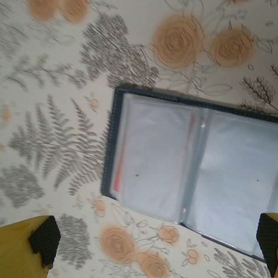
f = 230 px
- estimated 3D distance, the spot at [1, 101] to the card holder at pixel [212, 168]: 24.7 cm.
- closer: the card holder at pixel [212, 168] or the spot at [1, 101]: The card holder at pixel [212, 168].
- closer one (the spot at [110, 75], the spot at [259, 120]): The spot at [259, 120].
- distance to the spot at [145, 58] minus distance to the spot at [34, 231]: 10.8 cm.
- camera range to the spot at [64, 80]: 22.7 cm.
- sensor-to-spot at [175, 46] distance: 17.5 cm.
